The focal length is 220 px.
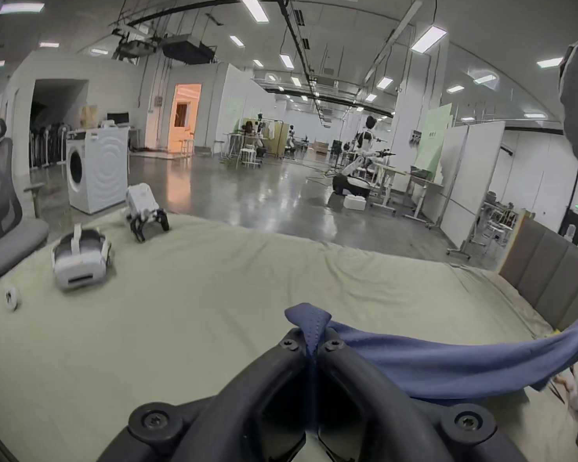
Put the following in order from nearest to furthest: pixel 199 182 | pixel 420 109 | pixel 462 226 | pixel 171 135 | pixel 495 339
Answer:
pixel 495 339 < pixel 462 226 < pixel 199 182 < pixel 420 109 < pixel 171 135

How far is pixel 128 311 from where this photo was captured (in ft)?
1.315

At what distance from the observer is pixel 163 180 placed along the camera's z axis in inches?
133.73

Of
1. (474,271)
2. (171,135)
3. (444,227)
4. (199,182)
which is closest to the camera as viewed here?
(474,271)

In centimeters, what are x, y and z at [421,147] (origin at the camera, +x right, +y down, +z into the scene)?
(252.0, -164.3, 359.5)

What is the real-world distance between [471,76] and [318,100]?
5281 millimetres

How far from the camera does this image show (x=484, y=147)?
1913mm

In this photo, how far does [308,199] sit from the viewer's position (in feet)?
11.328

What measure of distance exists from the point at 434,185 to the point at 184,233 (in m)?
4.058

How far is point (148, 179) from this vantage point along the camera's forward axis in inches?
131.65

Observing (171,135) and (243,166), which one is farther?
(171,135)

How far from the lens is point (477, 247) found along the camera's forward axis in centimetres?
272.2

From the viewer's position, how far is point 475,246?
273.9 cm

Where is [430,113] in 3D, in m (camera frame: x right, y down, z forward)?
(2.702, -2.354, 3.361)

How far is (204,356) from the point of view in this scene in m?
0.353

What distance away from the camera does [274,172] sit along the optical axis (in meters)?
5.066

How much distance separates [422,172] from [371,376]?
3905 millimetres

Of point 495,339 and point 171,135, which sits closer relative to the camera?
point 495,339

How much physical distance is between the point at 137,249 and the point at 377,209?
360.5 centimetres

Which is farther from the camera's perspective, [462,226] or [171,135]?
[171,135]

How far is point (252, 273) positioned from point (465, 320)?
68.3 cm

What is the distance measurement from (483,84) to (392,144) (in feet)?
14.999

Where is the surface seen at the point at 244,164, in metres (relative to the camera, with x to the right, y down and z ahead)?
(-1.182, -1.730, 5.566)
